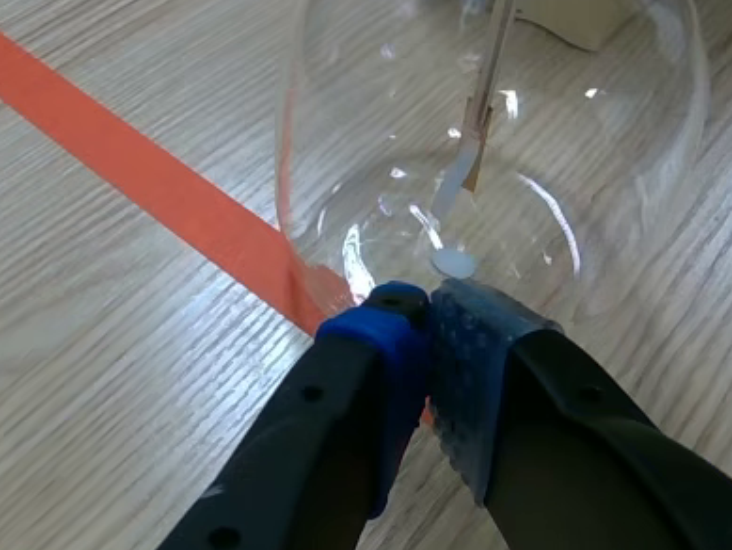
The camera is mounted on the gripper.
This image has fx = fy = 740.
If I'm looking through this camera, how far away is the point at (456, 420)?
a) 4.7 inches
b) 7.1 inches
a)
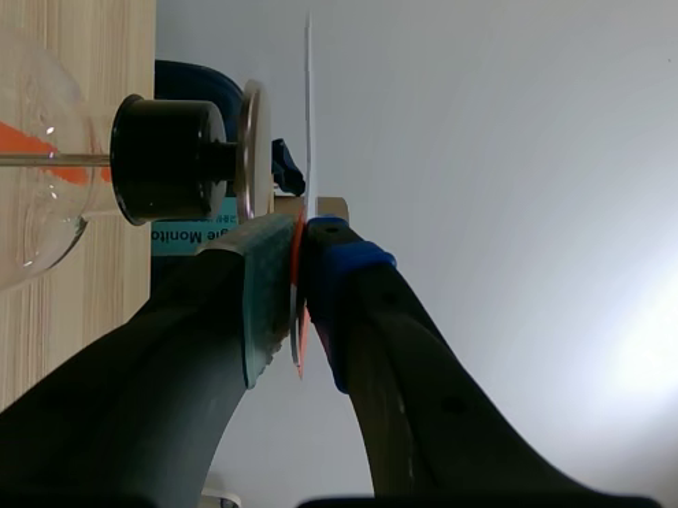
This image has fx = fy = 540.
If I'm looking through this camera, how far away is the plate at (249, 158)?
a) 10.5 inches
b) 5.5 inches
b)
